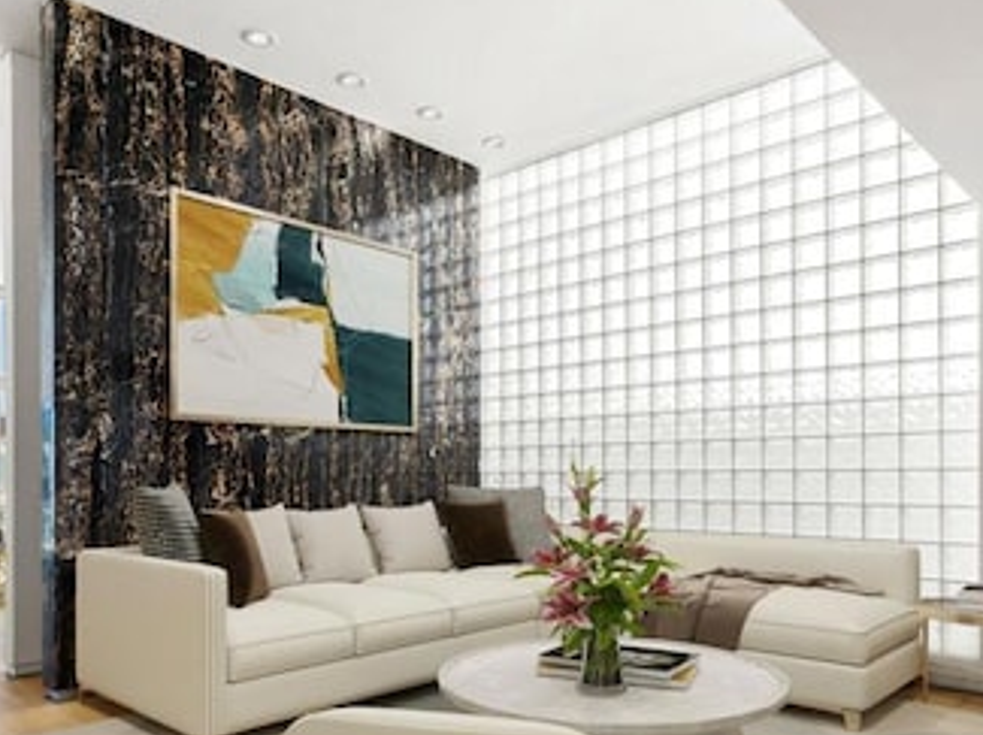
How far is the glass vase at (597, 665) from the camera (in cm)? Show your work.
Edge pixels: (600, 628), (600, 694)
True size ≈ 19.0 cm
Apparent size = 694 - 628 = 66 px
Focal length ≈ 820 px
Depth = focal length × true size / apparent size = 820 × 19.0 / 66 = 236.1 cm
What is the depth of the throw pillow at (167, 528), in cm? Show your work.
Edge pixels: (173, 484), (173, 560)
True size ≈ 31.9 cm
Apparent size = 560 - 484 = 76 px
Depth = focal length × true size / apparent size = 820 × 31.9 / 76 = 344.2 cm
